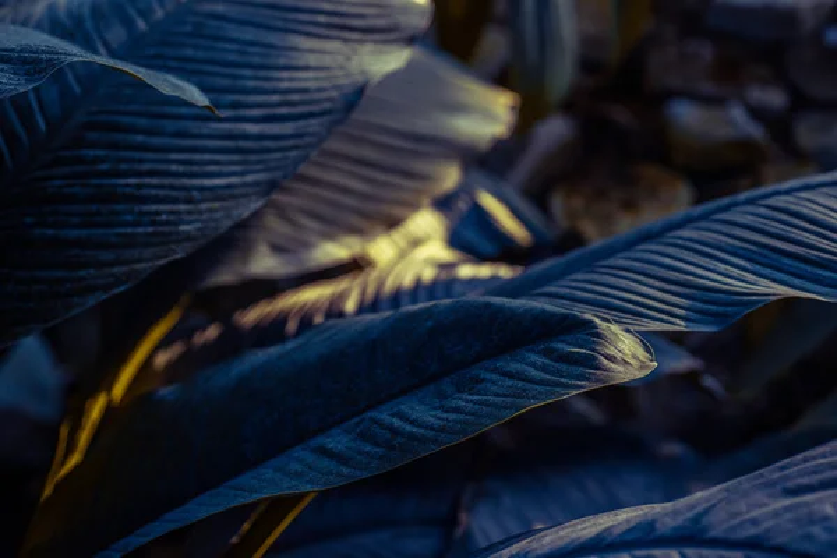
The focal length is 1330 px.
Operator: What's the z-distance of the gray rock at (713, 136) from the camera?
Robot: Approx. 39.8 in
